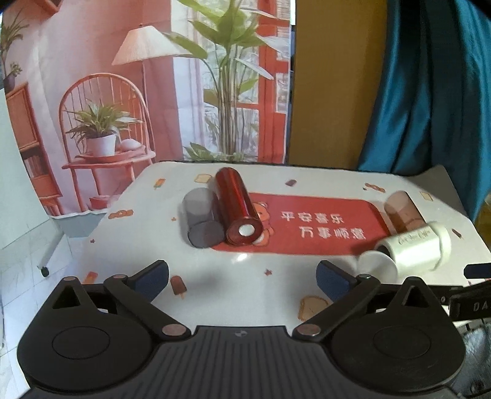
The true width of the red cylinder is 5.5cm.
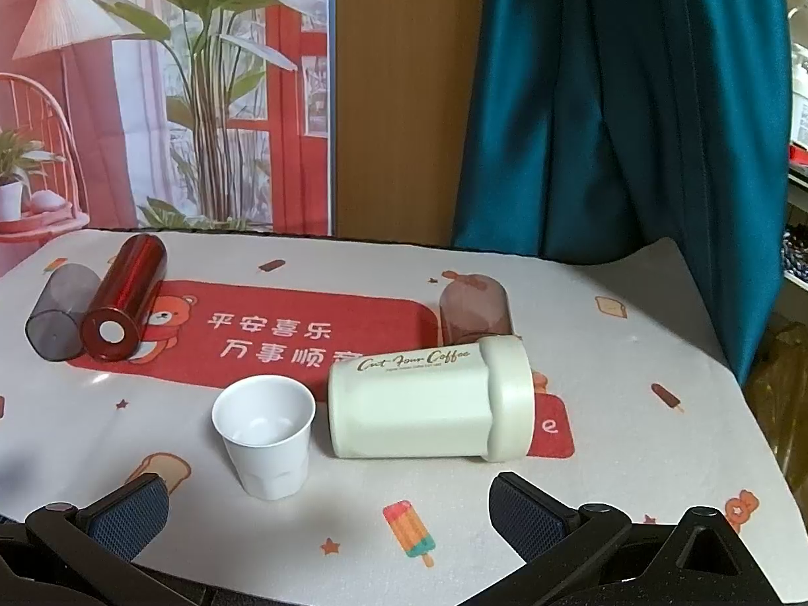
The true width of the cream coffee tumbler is 7.4cm.
